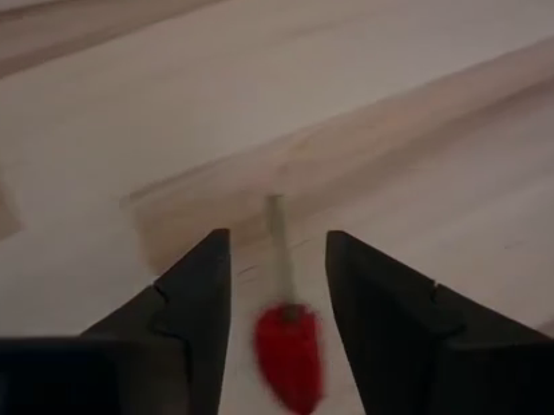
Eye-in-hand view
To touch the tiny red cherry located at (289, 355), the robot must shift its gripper 5 millimeters to the right, 39 millimeters down and 7 millimeters forward.
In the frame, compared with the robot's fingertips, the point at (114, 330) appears lower.
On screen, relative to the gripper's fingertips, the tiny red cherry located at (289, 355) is lower.
